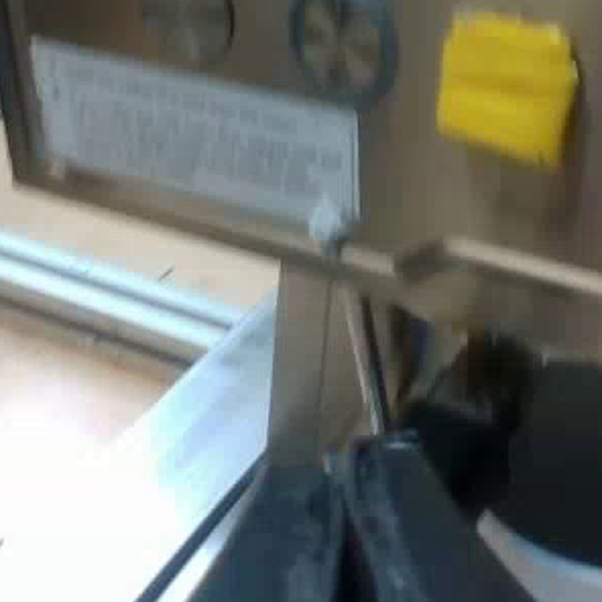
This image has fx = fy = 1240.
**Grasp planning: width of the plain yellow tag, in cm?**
2.1 centimeters.

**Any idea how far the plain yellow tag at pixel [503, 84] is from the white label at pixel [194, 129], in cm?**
6.2 centimeters.

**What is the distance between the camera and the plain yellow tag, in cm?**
19.1 centimeters.

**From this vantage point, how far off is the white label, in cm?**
22.6 centimeters.

